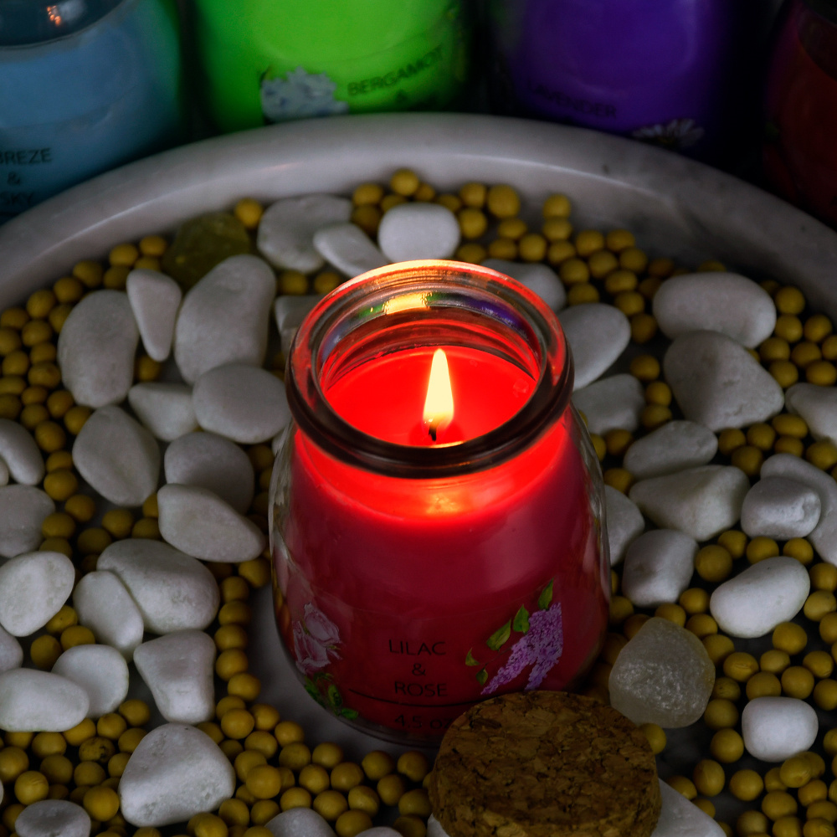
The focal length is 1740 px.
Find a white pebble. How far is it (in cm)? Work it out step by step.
Location: (224, 316)
Endpoints: (184, 380), (261, 259)
Span in the image = √((261 − 184)² + (380 − 259)²) = 143 px
Real span ≈ 3.5 cm
Depth = focal length × real span / span in the image = 1740 × 3.5 / 143 = 42.6 cm
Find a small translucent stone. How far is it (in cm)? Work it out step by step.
Location: (662, 676)
Endpoints: (649, 722), (676, 624)
Span in the image = √((676 − 649)² + (722 − 624)²) = 102 px
Real span ≈ 2.1 cm
Depth = focal length × real span / span in the image = 1740 × 2.1 / 102 = 35.8 cm
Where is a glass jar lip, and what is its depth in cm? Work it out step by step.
Location: (426, 297)
Endpoints: (285, 375), (569, 352)
Span in the image = √((569 − 285)² + (375 − 352)²) = 285 px
Real span ≈ 5.2 cm
Depth = focal length × real span / span in the image = 1740 × 5.2 / 285 = 31.7 cm
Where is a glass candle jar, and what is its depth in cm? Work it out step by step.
Location: (434, 502)
Endpoints: (431, 261), (438, 736)
Span in the image = √((438 − 431)² + (736 − 261)²) = 475 px
Real span ≈ 9.0 cm
Depth = focal length × real span / span in the image = 1740 × 9.0 / 475 = 33.0 cm
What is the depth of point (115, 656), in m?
0.369
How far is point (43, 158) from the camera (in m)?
0.445
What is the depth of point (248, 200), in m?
0.453
